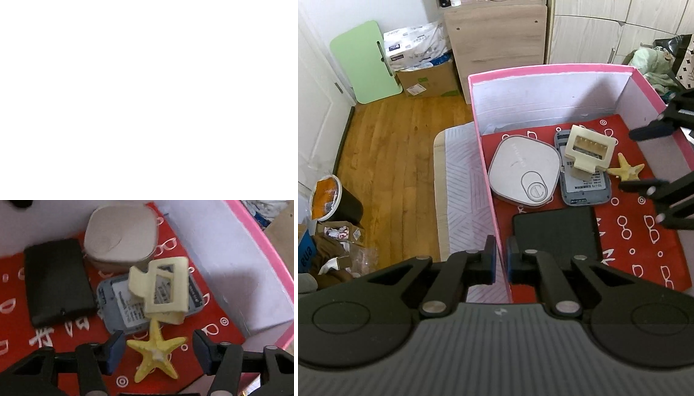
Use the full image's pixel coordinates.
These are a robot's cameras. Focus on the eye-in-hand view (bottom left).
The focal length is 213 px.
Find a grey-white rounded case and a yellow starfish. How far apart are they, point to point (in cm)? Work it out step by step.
Grey-white rounded case: at (121, 235), depth ≈ 20.6 cm
Yellow starfish: at (155, 352), depth ≈ 17.0 cm
Offset across the image ≈ 11.1 cm
Depth offset = 20.6 - 17.0 = 3.6 cm
Straight-line distance = √(offset across the image² + depth offset²) = √(11.1² + 3.6²) = 11.7 cm
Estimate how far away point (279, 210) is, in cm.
98.8
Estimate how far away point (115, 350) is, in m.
0.106
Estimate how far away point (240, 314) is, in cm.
21.4
